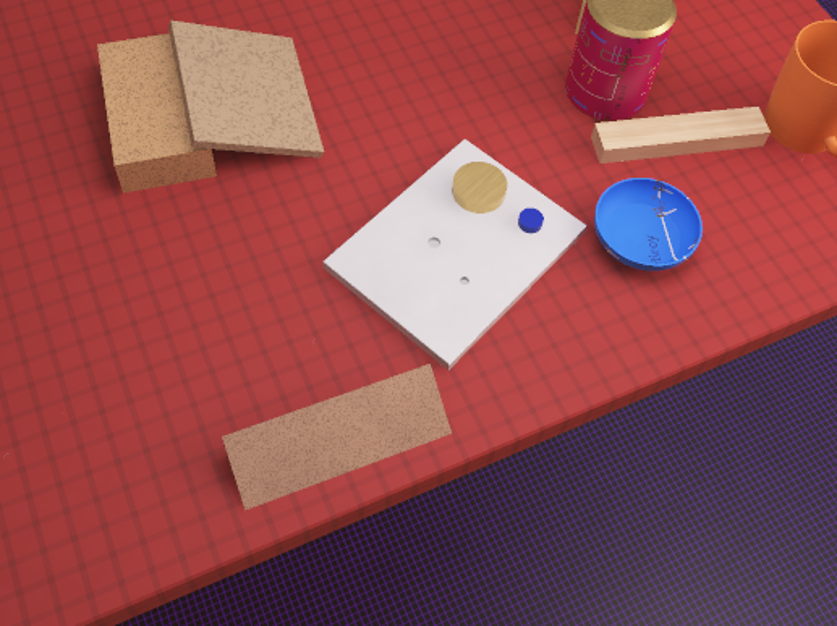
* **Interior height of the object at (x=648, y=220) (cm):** 2
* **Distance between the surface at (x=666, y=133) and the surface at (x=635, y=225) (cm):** 10
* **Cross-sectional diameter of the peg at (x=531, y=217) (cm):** 2
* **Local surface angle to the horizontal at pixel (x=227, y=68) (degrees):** 23
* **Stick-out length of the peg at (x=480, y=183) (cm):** 1
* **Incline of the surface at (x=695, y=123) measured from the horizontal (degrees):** 0
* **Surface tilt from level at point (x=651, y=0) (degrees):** 0
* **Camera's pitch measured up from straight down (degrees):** 30
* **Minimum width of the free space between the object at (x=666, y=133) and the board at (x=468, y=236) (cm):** 7
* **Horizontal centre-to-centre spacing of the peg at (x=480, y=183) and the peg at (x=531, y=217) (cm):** 5
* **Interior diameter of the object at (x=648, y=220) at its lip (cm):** 8
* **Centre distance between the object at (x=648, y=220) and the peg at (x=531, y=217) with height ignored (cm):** 9
